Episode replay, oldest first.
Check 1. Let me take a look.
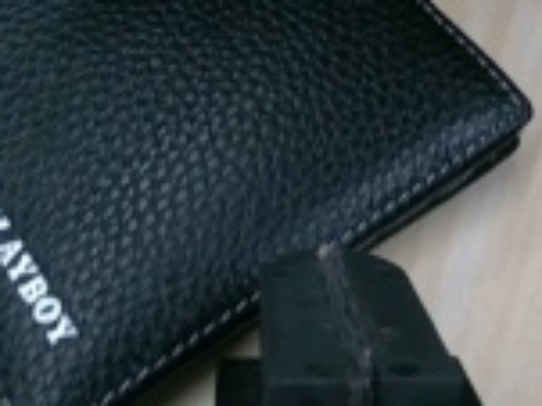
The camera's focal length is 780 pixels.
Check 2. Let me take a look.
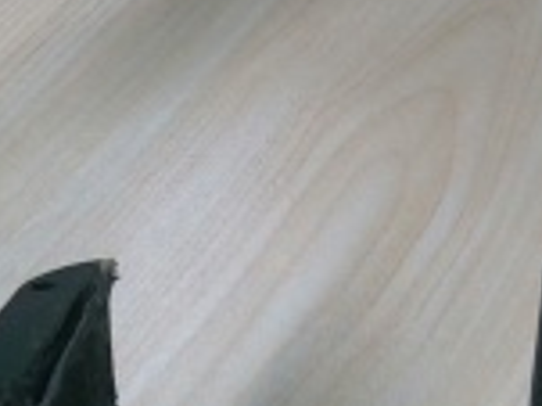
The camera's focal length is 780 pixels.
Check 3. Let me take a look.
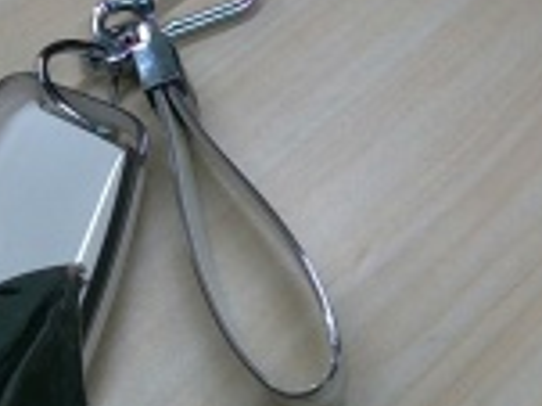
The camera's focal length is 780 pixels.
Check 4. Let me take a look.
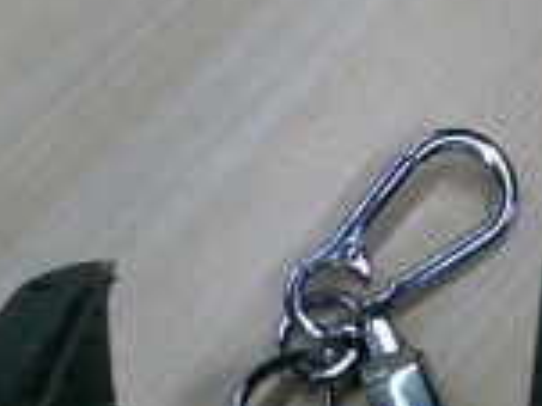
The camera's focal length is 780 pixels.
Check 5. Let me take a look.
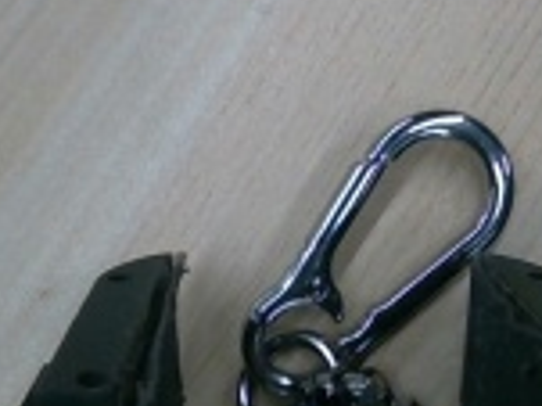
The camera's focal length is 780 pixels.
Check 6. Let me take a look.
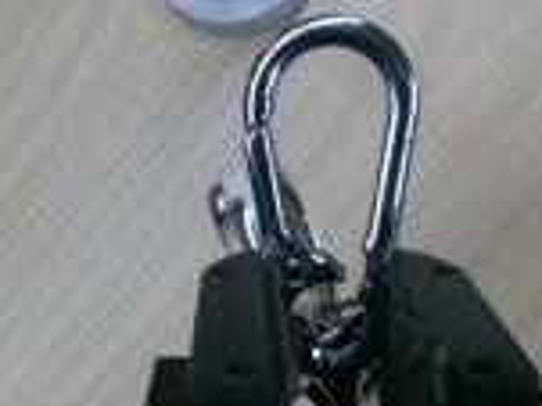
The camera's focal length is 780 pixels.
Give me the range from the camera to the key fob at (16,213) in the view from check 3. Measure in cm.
The picture puts the key fob at (16,213) in the view from check 3 at a depth of 15.4 cm.

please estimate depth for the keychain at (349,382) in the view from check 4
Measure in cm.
The camera is separated from the keychain at (349,382) in the view from check 4 by 12.9 cm.

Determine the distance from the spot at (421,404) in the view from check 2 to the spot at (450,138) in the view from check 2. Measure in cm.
The estimated distance from the spot at (450,138) in the view from check 2 to the spot at (421,404) in the view from check 2 is 6.4 cm.

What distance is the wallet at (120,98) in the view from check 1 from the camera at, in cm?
The wallet at (120,98) in the view from check 1 sits 13.3 cm from the camera.

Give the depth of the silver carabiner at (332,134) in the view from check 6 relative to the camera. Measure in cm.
Seen from the camera, the silver carabiner at (332,134) in the view from check 6 lies at a depth of 28.0 cm.

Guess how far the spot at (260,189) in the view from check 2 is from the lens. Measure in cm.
The picture puts the spot at (260,189) in the view from check 2 at a depth of 17.0 cm.

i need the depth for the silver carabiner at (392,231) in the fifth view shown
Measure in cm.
Along the camera's viewing axis, the silver carabiner at (392,231) in the fifth view shown is 11.5 cm out.

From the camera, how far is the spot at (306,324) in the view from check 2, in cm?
In camera coordinates, the spot at (306,324) in the view from check 2 has a depth of 15.4 cm.

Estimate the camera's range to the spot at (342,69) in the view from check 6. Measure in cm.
The depth of the spot at (342,69) in the view from check 6 is 28.2 cm.

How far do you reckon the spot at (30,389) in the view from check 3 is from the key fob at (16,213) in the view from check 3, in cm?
A straight line from the spot at (30,389) in the view from check 3 to the key fob at (16,213) in the view from check 3 would be 8.2 cm long.

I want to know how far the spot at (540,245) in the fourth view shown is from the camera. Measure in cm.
The camera is separated from the spot at (540,245) in the fourth view shown by 13.6 cm.

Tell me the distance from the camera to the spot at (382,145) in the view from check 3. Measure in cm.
The depth of the spot at (382,145) in the view from check 3 is 18.3 cm.

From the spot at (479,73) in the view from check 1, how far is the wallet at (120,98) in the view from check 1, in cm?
The distance from the spot at (479,73) in the view from check 1 to the wallet at (120,98) in the view from check 1 is 6.2 cm.

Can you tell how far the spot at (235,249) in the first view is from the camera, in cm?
By my estimate, the spot at (235,249) in the first view is 12.0 cm from the camera.

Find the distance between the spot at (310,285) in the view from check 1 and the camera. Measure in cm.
Along the camera's viewing axis, the spot at (310,285) in the view from check 1 is 9.1 cm out.

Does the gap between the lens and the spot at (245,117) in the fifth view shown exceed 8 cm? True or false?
True

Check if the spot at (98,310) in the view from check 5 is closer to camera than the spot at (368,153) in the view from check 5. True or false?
True

